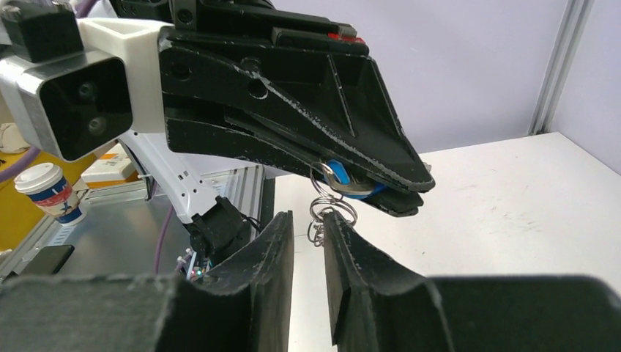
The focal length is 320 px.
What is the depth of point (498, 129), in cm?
81.7
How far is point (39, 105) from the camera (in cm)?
12.4
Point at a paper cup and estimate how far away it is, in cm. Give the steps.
Location: (42, 183)
Edge pixels: (41, 208), (64, 178)
Span in pixels = √((64 - 41)² + (208 - 178)²) = 38 px
Real span ≈ 8.5 cm
Distance from the camera = focal length × real span / span in pixels = 320 × 8.5 / 38 = 71.6 cm
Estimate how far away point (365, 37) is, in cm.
66.6
